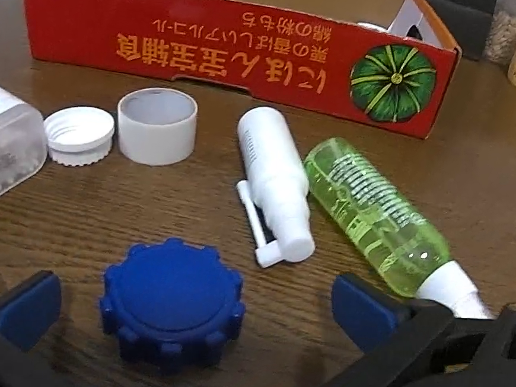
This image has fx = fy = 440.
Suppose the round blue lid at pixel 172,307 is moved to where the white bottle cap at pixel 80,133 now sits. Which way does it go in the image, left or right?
left

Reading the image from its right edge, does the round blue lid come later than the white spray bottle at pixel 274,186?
yes

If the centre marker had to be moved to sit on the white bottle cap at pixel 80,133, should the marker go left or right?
left

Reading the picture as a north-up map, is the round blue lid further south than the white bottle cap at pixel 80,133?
yes

